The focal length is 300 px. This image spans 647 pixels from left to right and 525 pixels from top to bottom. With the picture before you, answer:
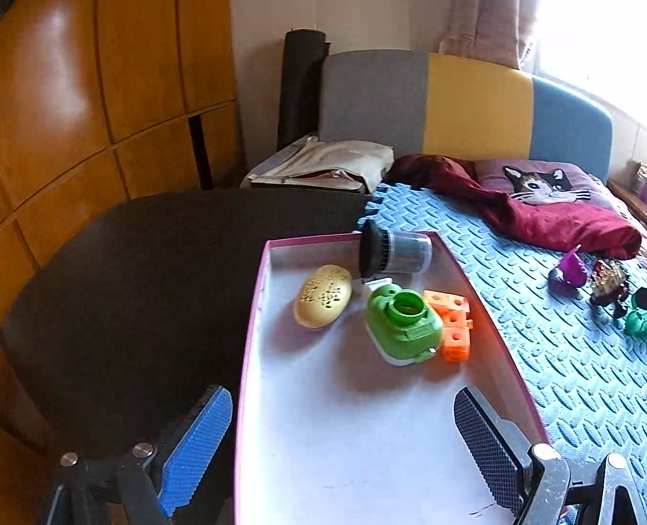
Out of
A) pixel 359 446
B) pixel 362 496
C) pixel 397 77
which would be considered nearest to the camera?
pixel 362 496

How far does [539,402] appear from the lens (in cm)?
16.8

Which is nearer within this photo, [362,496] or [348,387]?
[362,496]

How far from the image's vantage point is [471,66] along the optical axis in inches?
29.61

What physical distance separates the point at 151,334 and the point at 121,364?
0.05 m

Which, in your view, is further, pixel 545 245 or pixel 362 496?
pixel 545 245

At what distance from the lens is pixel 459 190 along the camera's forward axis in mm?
454

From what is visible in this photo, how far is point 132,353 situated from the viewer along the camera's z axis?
252 millimetres

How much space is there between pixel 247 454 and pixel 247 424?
0.065ft

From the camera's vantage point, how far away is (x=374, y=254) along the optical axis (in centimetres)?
26.6

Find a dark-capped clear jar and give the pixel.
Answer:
(393, 255)

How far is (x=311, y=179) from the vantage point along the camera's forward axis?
2.049 feet

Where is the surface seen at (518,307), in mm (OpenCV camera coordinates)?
(202, 40, 255)

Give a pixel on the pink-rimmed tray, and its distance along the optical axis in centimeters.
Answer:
[258, 305], 24.4 centimeters

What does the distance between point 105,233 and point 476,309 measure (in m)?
0.70

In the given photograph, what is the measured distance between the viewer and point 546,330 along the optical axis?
22.6cm

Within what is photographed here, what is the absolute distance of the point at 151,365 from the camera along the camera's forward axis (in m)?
0.24

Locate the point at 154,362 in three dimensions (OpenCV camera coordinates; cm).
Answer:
(-16.7, 9.1, 24.0)

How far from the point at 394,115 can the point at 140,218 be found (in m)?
0.83

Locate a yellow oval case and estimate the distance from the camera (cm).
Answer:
(323, 296), 24.0 cm
